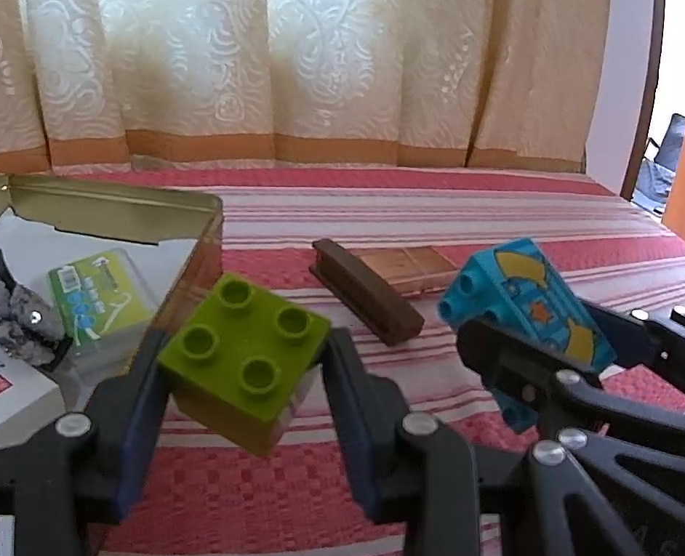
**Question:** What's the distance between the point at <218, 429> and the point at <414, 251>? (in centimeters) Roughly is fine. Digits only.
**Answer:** 24

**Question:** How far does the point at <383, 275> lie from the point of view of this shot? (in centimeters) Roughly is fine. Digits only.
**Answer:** 29

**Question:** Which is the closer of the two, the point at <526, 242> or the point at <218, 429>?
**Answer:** point at <218, 429>

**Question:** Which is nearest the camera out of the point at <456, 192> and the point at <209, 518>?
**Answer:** point at <209, 518>

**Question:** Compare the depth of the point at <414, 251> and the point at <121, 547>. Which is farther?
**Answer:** point at <414, 251>

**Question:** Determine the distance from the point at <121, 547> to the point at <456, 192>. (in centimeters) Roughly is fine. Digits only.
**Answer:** 45

